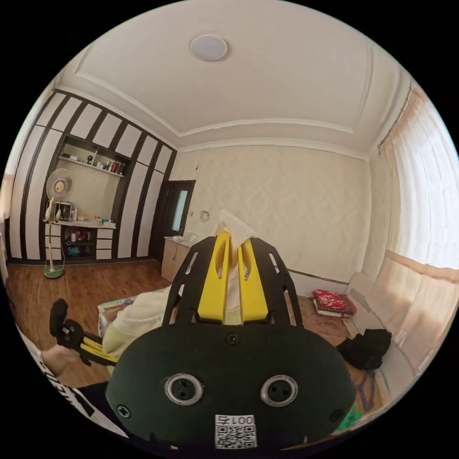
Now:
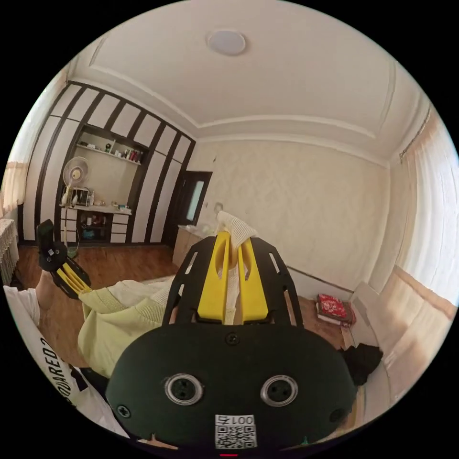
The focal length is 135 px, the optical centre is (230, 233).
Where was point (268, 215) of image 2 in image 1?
[254, 218]
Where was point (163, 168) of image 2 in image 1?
[145, 179]
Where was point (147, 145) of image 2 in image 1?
[129, 155]
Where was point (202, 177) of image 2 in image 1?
[186, 186]
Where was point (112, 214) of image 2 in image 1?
[96, 229]
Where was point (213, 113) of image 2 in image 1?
[193, 121]
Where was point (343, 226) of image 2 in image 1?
[328, 222]
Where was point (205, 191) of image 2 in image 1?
[190, 200]
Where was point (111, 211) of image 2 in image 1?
[95, 226]
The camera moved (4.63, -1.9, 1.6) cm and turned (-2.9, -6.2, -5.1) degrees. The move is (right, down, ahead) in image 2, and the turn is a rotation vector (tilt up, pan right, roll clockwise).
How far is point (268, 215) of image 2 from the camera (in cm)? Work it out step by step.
In image 1: (254, 218)
Lens distortion: small
Corrected for the turn = (254, 218) rotated by (2.9, 6.2, 5.1) degrees = (271, 213)
Disparity in x = 271 - 268 = 3 px, too small to triangulate
Estimated depth ≈ 258.0 cm
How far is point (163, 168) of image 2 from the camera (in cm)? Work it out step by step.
In image 1: (145, 179)
Lens distortion: too large to triangulate
Estimated depth ≈ 313.7 cm
